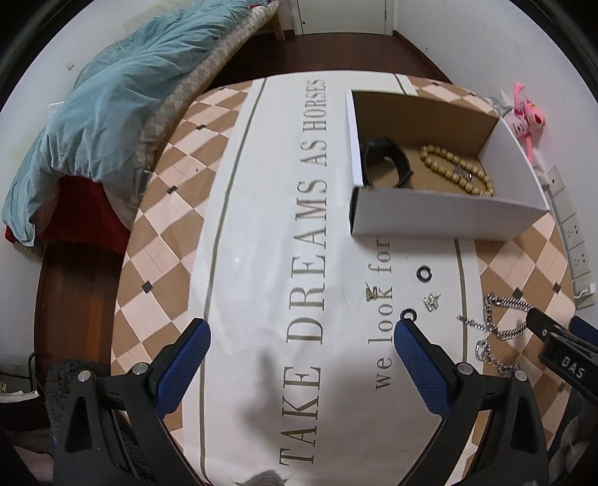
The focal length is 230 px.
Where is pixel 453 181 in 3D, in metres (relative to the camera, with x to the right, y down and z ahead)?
(0.162, -0.077, 0.196)

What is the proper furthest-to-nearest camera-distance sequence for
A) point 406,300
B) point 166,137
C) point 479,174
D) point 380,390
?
point 166,137 > point 479,174 > point 406,300 > point 380,390

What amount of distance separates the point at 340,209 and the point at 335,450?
211 millimetres

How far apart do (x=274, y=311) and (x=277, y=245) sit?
5.8 cm

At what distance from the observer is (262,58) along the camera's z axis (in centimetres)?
124.5

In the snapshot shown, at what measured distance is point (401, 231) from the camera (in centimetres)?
17.8

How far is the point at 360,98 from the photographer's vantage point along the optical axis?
0.175 m

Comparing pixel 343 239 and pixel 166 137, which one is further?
pixel 166 137

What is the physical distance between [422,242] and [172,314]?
24.2cm

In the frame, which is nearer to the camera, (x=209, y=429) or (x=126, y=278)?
(x=209, y=429)

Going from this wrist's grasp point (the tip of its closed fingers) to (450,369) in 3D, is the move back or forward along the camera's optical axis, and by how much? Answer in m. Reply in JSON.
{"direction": "back", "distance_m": 0.067}

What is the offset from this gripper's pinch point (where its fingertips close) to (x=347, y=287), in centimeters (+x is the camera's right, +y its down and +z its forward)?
(3.8, -0.8, 4.9)

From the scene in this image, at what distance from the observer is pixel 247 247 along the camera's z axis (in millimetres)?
204

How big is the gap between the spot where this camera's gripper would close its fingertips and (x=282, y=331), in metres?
0.054

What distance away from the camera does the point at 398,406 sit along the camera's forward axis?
14.0 cm

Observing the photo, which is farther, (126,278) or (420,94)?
(420,94)

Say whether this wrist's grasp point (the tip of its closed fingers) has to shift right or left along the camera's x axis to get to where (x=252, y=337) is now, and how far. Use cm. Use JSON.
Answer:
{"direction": "left", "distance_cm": 3.9}

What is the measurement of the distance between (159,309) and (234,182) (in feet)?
0.510

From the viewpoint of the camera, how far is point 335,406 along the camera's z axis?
0.148 m

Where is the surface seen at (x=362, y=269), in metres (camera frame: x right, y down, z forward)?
(0.051, 0.013, 0.183)

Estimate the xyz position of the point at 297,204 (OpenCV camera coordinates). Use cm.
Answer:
(-0.3, -4.6, 21.3)

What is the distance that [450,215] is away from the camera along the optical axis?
5.61 inches

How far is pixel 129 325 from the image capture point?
0.193m

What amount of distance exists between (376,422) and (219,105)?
45.1 cm

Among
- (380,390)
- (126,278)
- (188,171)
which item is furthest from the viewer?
(188,171)

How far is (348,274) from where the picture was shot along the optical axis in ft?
0.602

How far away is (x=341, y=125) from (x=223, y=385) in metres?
0.303
